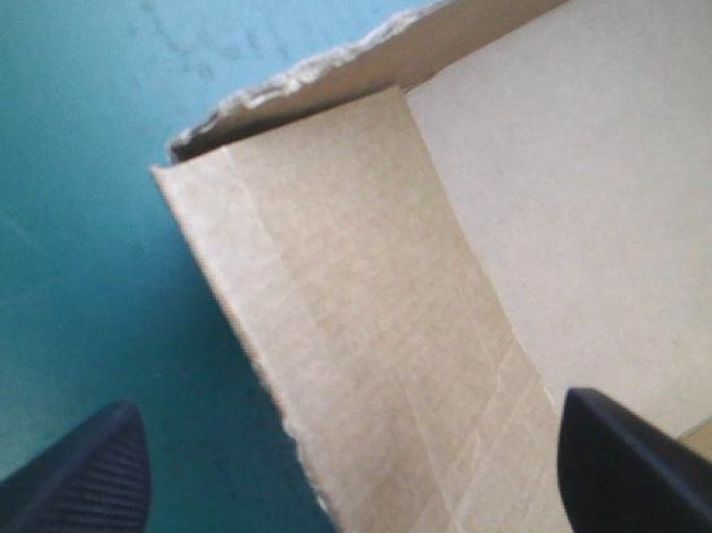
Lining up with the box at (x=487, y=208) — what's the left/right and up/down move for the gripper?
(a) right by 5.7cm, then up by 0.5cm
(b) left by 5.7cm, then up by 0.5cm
(a)
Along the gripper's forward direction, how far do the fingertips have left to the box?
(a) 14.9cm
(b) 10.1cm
(a)
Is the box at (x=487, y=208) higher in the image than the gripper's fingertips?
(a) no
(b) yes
(b)
